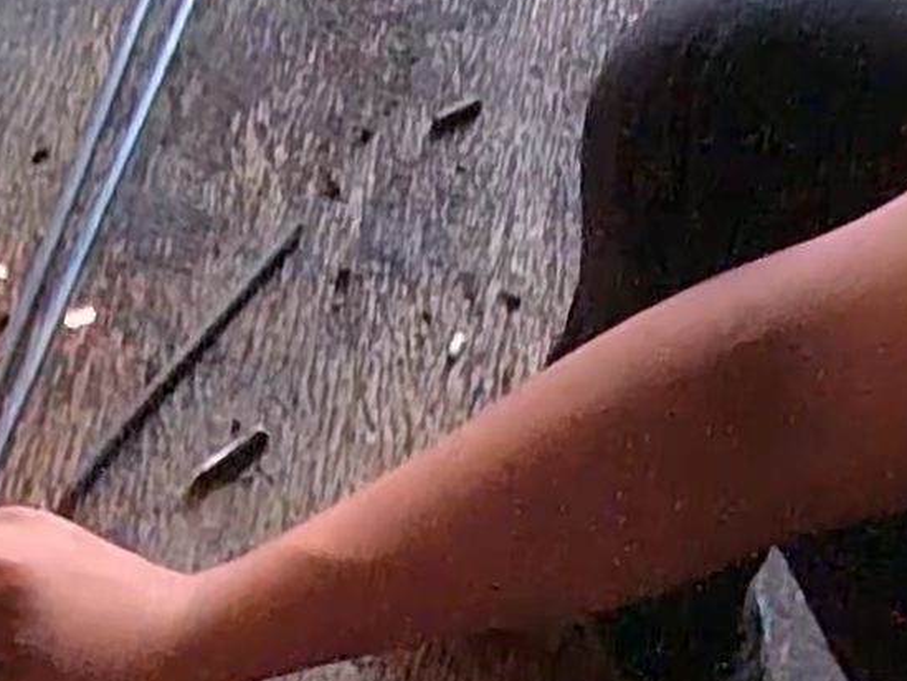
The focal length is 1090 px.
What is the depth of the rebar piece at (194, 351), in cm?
82.8
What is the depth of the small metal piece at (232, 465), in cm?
77.8
